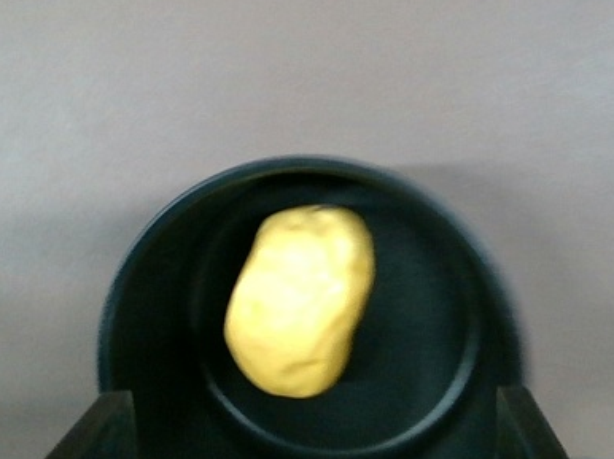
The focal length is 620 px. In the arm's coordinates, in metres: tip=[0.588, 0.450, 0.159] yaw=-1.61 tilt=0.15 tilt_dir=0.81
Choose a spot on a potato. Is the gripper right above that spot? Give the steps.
Potato: at (299, 302)
Where the gripper would land: (359, 302)
Offset right in the picture ≈ -0.025 m
Offset up in the picture ≈ 0.002 m
Picture right, in the arm's axes = (cos(yaw), sin(yaw)) = (cos(-1.61), sin(-1.61)) = (-0.039, -0.999)
Picture up, in the arm's axes = (-sin(yaw), cos(yaw)) = (0.999, -0.039)
Move = offset right · picture right + offset up · picture up = -0.025 · (-0.039, -0.999) + 0.002 · (0.999, -0.039) = (0.003, 0.025) m
Target = tip + move = (0.588, 0.450) + (0.003, 0.025) = (0.591, 0.475) m
Length of the move = √(0.003² + 0.025²) = 0.025 m
Lined up (within 0.02 m)? 0.025 ≥ 0.02, so no
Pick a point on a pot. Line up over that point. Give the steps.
Pot: at (155, 350)
Where the gripper would land: (359, 302)
Offset right in the picture ≈ -0.097 m
Offset up in the picture ≈ -0.023 m
Picture right, in the arm's axes = (cos(yaw), sin(yaw)) = (cos(-1.61), sin(-1.61)) = (-0.039, -0.999)
Picture up, in the arm's axes = (-sin(yaw), cos(yaw)) = (0.999, -0.039)
Move = offset right · picture right + offset up · picture up = -0.097 · (-0.039, -0.999) + (-0.023) · (0.999, -0.039) = (-0.019, 0.098) m
Target = tip + move = (0.588, 0.450) + (-0.019, 0.098) = (0.569, 0.548) m
Length of the move = √((-0.019)² + 0.098²) = 0.100 m
Lined up before the move (within 0.02 m)? 0.100 ≥ 0.02, so no
